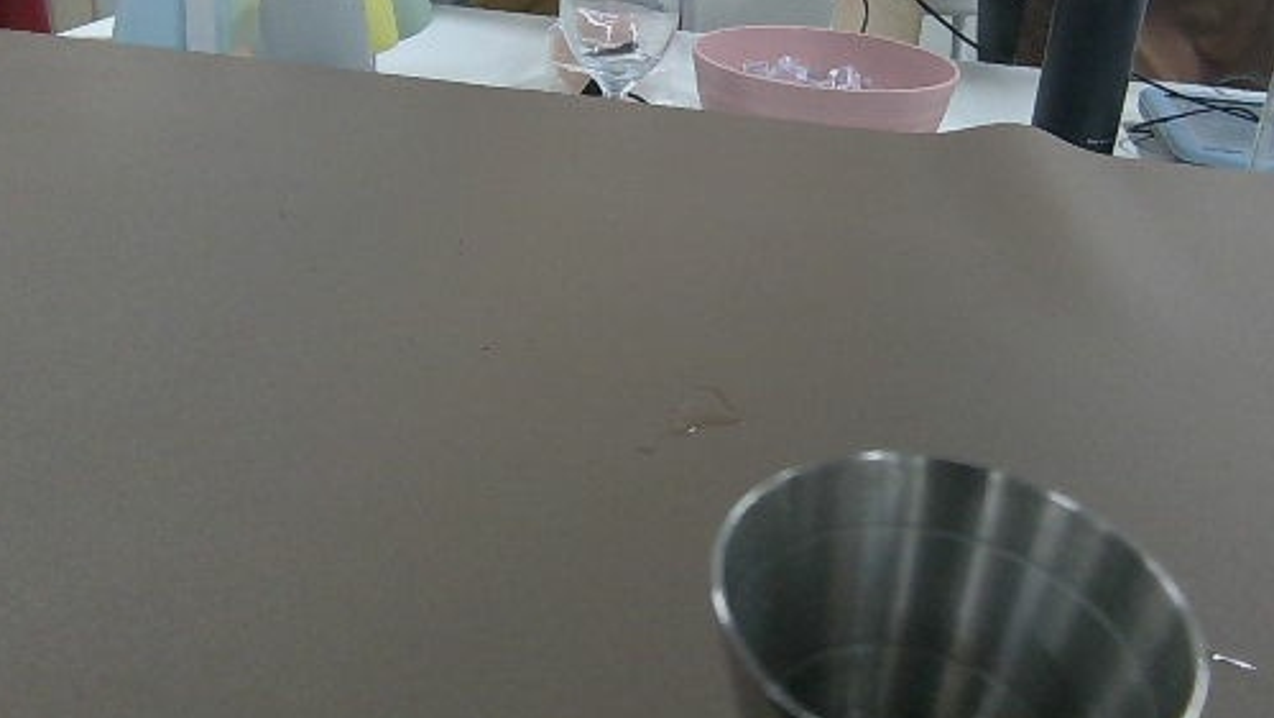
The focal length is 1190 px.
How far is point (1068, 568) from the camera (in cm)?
13.0
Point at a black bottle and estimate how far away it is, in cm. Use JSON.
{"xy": [1096, 21], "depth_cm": 94.6}
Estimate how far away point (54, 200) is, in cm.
48.4
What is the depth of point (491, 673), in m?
0.260
